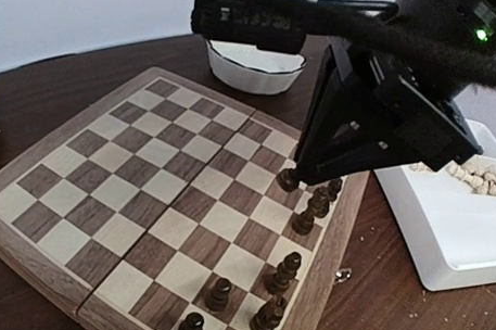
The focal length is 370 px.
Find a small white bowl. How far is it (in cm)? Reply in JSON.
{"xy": [248, 68], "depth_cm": 43.7}
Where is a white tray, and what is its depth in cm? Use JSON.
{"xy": [468, 239], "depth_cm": 35.2}
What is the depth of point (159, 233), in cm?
27.3
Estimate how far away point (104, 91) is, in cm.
43.1
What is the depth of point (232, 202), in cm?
30.6
